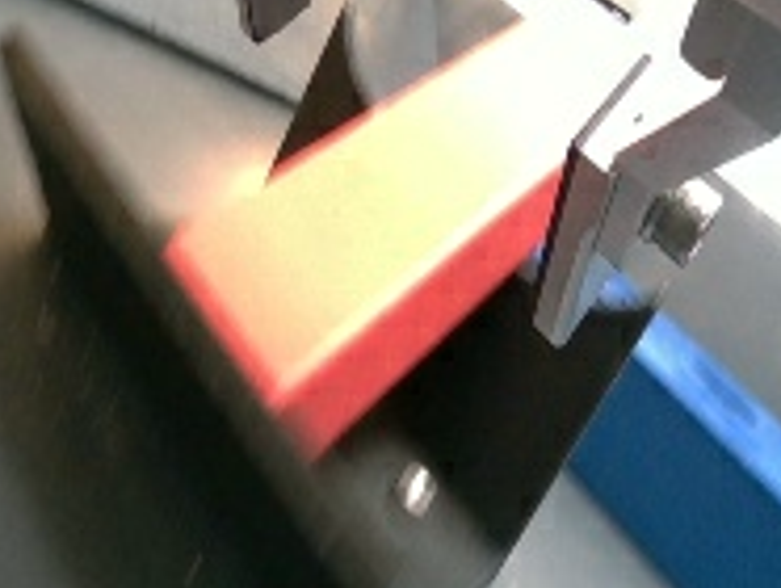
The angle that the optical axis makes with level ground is 17 degrees.
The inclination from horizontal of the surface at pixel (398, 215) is 35 degrees.
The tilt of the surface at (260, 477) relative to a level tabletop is 53 degrees.
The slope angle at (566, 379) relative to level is 89 degrees.
